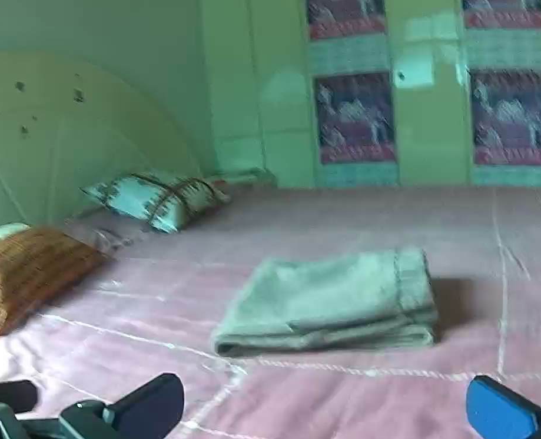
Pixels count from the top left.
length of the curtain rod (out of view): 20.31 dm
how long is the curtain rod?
the curtain rod is 20.31 dm long.

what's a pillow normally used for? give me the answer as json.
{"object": "pillow", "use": "resting your head on while sleeping"}

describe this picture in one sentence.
a gripper's dark fingertips poke in at the bottom of a view of a bed with a pink cover, a folded pale green cloth, a few pillows and green cabinets behind it.

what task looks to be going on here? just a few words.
probably folding a cloth

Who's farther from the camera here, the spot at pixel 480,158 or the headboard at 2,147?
The spot at pixel 480,158, by depth.

